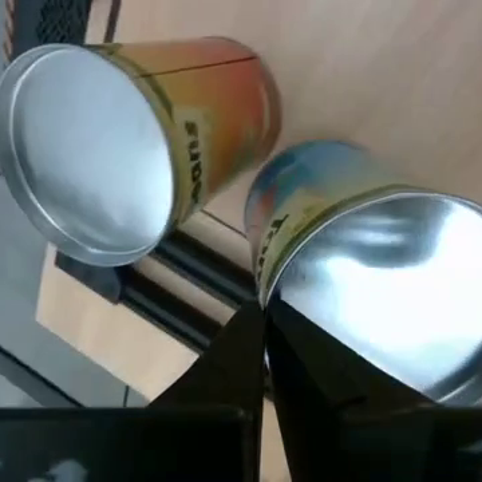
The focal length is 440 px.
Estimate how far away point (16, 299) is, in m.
1.914
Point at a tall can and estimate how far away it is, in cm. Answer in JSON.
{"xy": [131, 122], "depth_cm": 11.8}
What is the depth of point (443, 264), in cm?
11.9
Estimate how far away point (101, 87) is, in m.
0.118
